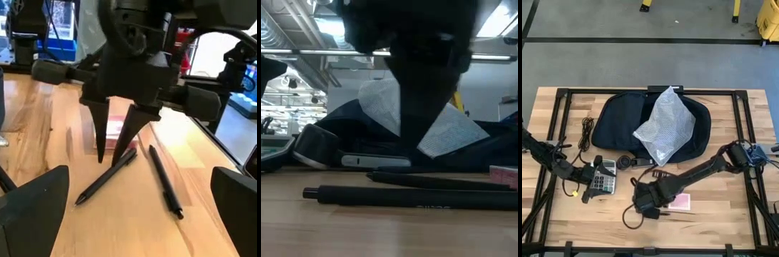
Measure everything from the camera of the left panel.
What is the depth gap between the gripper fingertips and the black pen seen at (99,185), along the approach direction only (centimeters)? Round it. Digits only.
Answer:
16
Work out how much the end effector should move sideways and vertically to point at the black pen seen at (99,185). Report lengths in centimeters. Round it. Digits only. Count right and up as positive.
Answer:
[-3, -10]
